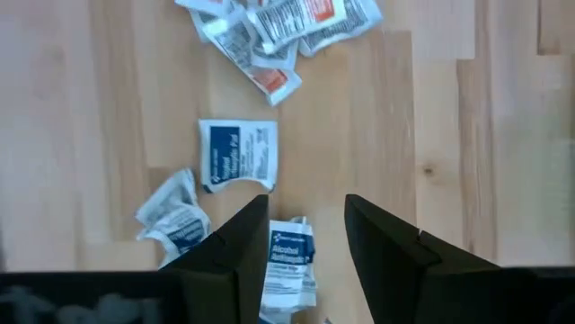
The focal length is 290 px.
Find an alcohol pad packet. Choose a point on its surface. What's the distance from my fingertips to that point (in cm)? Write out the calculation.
Where the fingertips would meet: pixel (315, 209), depth ≈ 10.9 cm
Alcohol pad packet: pixel (238, 140), depth ≈ 18.6 cm
Ahead = object depth - fingertip depth = 18.6 - 10.9 = 7.7 cm
Right of the fingertips ≈ -4.1 cm
Down from the fingertips ≈ -3.0 cm
Distance = √(ahead² + right² + down²) = √(7.7² + (-4.1)² + (-3.0)²) = 9.2 cm
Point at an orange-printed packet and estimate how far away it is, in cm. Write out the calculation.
Position in the image: (230, 31)
Opposite edges: (221, 18), (285, 97)
Size in pixels = √((285 - 221)² + (97 - 18)²) = 102 px
Actual size ≈ 6.0 cm
Distance = focal length · actual size / size in pixels = 290 · 6.0 / 102 = 17.1 cm
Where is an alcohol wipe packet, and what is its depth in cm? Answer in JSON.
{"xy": [174, 220], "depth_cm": 18.4}
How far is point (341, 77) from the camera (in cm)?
19.0
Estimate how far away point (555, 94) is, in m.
0.199
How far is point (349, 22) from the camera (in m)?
0.182
